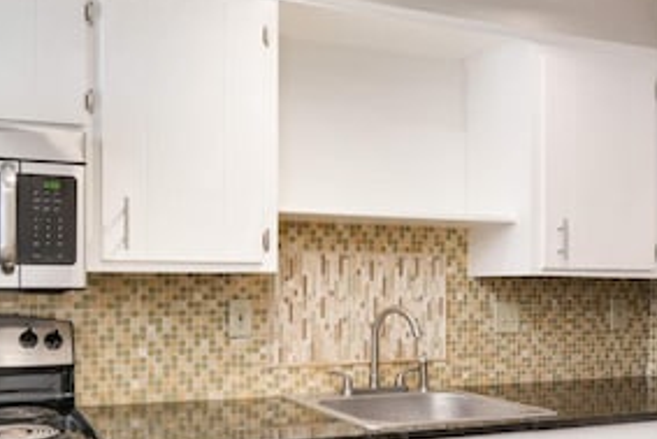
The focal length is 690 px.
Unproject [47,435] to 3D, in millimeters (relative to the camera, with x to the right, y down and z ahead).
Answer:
(-655, 504, 1497)

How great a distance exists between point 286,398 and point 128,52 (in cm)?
120

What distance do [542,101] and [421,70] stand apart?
1.44 ft

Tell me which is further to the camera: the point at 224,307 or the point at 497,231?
the point at 497,231

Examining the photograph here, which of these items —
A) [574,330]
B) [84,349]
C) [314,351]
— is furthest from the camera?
[574,330]

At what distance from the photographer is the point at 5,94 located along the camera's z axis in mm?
1689

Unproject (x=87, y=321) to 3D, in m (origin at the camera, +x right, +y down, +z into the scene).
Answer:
(-0.73, 0.31, 1.98)

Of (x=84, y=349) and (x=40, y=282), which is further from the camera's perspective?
(x=84, y=349)

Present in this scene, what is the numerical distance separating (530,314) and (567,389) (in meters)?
0.32

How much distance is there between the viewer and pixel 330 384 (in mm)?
2390

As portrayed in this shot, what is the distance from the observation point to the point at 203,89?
6.35ft

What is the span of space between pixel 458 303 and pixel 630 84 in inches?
38.4

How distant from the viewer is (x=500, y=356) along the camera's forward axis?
2.75 metres

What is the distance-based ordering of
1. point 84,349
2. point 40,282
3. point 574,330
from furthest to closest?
point 574,330 → point 84,349 → point 40,282

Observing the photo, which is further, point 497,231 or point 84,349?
point 497,231

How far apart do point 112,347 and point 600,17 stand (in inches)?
80.0

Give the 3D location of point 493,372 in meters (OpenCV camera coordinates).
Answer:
(0.61, 0.60, 2.73)

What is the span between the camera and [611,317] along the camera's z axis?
3025 millimetres

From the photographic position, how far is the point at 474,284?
2.74m

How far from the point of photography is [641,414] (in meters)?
2.22

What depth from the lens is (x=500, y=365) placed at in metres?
2.74

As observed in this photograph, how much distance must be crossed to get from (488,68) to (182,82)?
1.26 metres

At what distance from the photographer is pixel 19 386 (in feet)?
5.98
